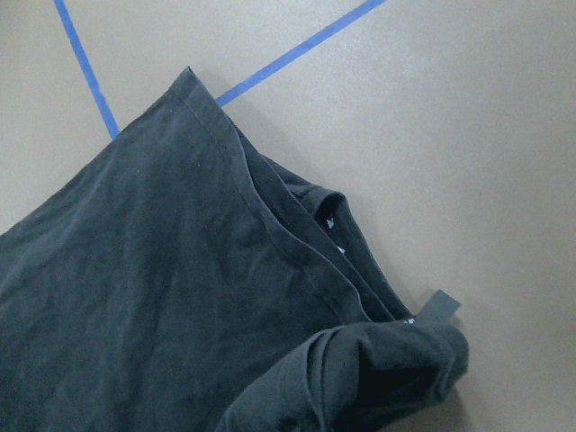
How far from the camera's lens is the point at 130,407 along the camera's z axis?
295 millimetres

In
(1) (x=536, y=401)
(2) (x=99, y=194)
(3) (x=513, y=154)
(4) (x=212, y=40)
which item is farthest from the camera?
(4) (x=212, y=40)

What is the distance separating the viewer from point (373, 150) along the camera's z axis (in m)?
0.307

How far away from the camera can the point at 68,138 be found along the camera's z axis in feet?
1.270

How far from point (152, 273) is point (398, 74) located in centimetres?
24.0

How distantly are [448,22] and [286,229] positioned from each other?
0.662 feet

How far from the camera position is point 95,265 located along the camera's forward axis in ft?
1.080

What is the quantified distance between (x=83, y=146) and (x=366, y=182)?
0.851 feet

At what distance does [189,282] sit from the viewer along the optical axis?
1.005ft

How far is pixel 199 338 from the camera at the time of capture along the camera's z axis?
0.293 m

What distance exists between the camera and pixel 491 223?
273mm

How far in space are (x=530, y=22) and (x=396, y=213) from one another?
171 mm

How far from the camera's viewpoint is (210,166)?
329 mm

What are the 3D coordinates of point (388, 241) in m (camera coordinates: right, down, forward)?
(0.069, 0.019, 0.288)

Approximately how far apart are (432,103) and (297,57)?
0.117 meters

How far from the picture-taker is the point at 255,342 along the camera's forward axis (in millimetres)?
283

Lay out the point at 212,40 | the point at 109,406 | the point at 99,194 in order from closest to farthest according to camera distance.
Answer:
the point at 109,406, the point at 99,194, the point at 212,40

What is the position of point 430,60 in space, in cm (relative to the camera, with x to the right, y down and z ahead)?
(10.6, -11.6, 31.3)

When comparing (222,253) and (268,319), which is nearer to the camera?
(268,319)

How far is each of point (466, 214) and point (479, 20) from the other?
0.495 ft

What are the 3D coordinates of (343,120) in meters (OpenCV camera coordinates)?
(0.042, -0.073, 0.320)

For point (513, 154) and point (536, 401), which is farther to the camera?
point (513, 154)

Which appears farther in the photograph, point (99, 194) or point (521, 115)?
point (99, 194)
